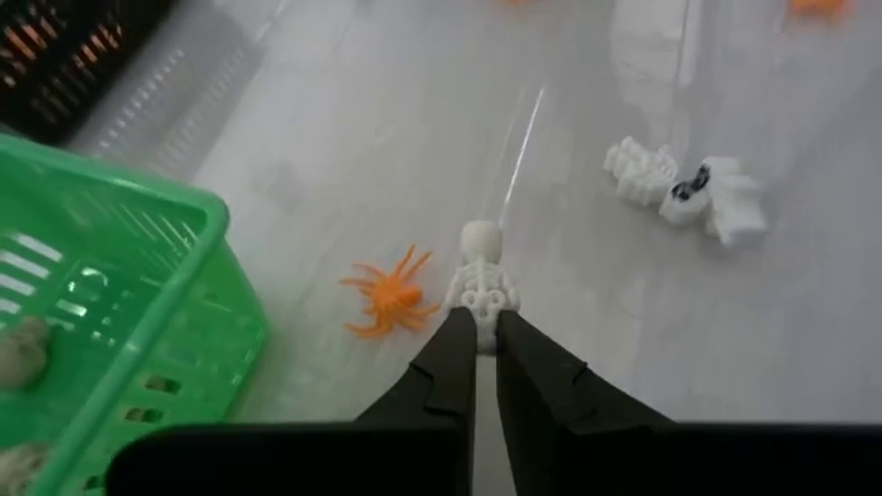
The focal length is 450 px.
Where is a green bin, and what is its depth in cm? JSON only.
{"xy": [120, 269], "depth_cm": 15.5}
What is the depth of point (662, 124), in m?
0.164
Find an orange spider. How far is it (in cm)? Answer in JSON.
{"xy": [393, 295], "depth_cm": 14.2}
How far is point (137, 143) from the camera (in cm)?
19.5
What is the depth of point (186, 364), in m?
0.102
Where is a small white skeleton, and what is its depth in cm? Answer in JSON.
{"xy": [483, 291], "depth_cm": 11.2}
